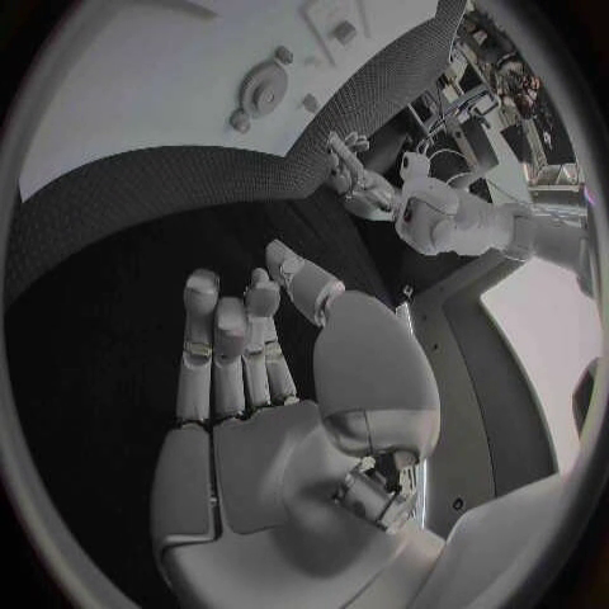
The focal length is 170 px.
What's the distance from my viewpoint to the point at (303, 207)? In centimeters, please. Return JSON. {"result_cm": 158}
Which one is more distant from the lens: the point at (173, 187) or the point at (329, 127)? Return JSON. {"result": "point at (329, 127)"}
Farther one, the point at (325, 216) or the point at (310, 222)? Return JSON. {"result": "point at (325, 216)"}
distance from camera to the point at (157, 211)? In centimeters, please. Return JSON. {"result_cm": 17}
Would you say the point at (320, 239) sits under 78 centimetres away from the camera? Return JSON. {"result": false}
